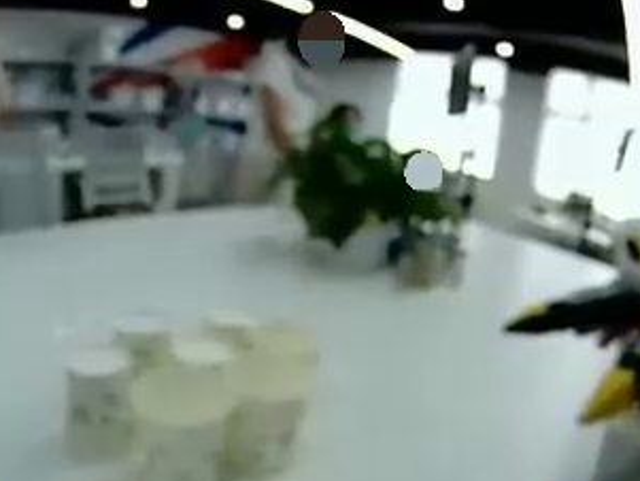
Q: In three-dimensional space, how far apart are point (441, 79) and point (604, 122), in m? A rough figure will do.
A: I'd say 2.1m.
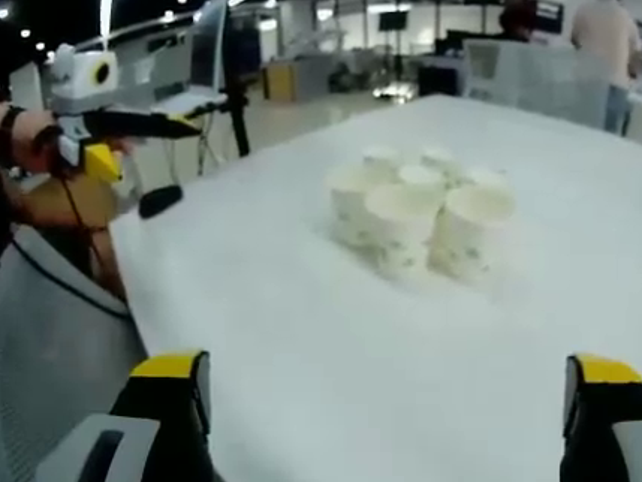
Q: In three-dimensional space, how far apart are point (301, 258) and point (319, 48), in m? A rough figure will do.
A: I'd say 5.7m.
